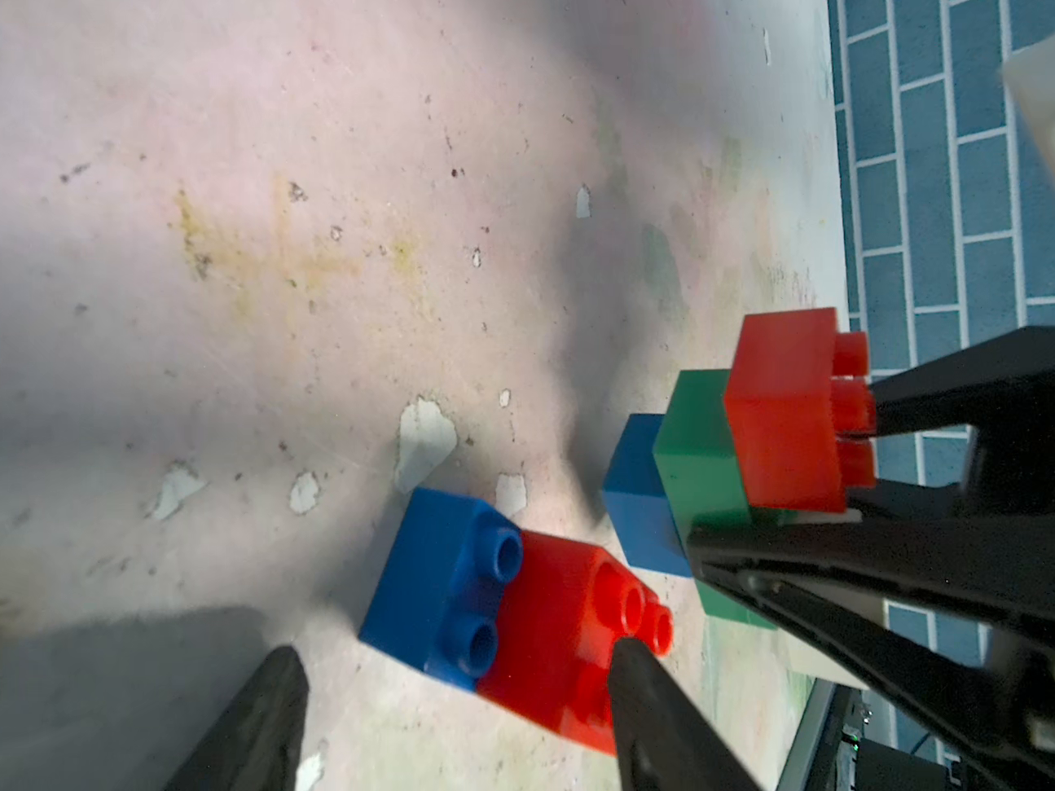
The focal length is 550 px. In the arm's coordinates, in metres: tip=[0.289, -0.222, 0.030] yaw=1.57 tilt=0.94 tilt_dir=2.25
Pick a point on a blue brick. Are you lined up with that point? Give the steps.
Blue brick: pixel (452, 562)
Going straight down, the gripper lands at: (439, 641)
Gap right in the picture ≈ 0.004 m
Gap up in the picture ≈ 0.012 m
Picture right, in the arm's axes = (cos(yaw), sin(yaw)) = (cos(1.57), sin(1.57)) = (0.001, 1.000)
Picture up, in the arm's axes = (-sin(yaw), cos(yaw)) = (-1.000, 0.001)
Move = gap right × picture right + gap up × picture up = 0.004 × (0.001, 1.000) + 0.012 × (-1.000, 0.001) = (-0.012, 0.004) m
Target = tip + move = (0.289, -0.222) + (-0.012, 0.004) = (0.277, -0.218) m
Distance to move = √((-0.012)² + 0.004²) = 0.013 m
Lined up (within 0.02 m)? 0.013 < 0.02, so yes
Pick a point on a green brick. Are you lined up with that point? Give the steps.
Green brick: pixel (696, 460)
Going straight down, the gripper lands at: (439, 641)
Gap right in the picture ≈ 0.068 m
Gap up in the picture ≈ 0.024 m
Picture right, in the arm's axes = (cos(yaw), sin(yaw)) = (cos(1.57), sin(1.57)) = (0.001, 1.000)
Picture up, in the arm's axes = (-sin(yaw), cos(yaw)) = (-1.000, 0.001)
Move = gap right × picture right + gap up × picture up = 0.068 × (0.001, 1.000) + 0.024 × (-1.000, 0.001) = (-0.024, 0.068) m
Target = tip + move = (0.289, -0.222) + (-0.024, 0.068) = (0.265, -0.154) m
Distance to move = √((-0.024)² + 0.068²) = 0.072 m
Lined up (within 0.02 m)? 0.072 ≥ 0.02, so no
